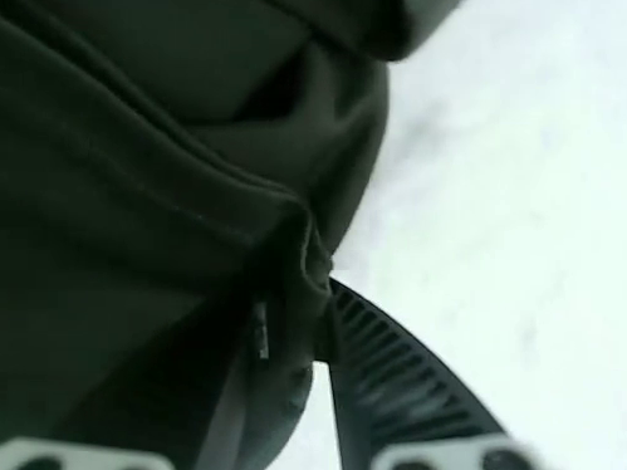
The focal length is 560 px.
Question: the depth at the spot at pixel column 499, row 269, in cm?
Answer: The z-distance from the camera to the spot at pixel column 499, row 269 is 12.6 cm.

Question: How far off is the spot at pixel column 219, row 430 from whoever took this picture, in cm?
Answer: The range from the camera to the spot at pixel column 219, row 430 is 9.4 cm.

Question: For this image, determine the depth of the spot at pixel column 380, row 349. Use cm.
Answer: Relative to the camera, the spot at pixel column 380, row 349 sits at a depth of 10.5 cm.

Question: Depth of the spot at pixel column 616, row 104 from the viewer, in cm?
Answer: Along the camera's viewing axis, the spot at pixel column 616, row 104 is 11.1 cm out.

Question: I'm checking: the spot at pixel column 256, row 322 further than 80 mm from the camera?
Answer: yes

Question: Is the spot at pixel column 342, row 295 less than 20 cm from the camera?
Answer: yes

